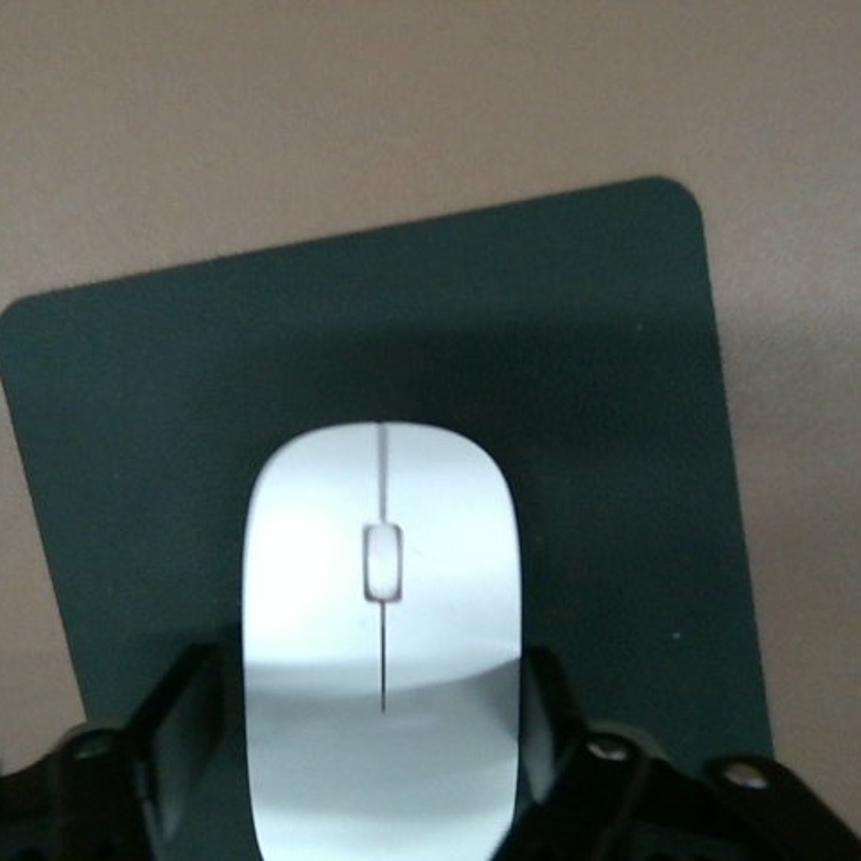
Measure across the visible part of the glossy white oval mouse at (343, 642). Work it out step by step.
True size ≈ 5.6 cm
Edges: (243, 642), (519, 642)
Size in pixels = 519 − 243 = 276 px
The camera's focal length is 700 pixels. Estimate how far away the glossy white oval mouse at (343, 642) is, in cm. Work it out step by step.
Distance from the camera = focal length × true size / size in pixels = 700 × 5.6 / 276 = 14.2 cm
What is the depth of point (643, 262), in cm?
15.9
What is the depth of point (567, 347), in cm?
16.0
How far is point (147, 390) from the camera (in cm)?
15.9
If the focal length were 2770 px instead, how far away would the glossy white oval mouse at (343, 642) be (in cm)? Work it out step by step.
Distance from the camera = focal length × true size / size in pixels = 2770 × 5.6 / 276 = 56.2 cm
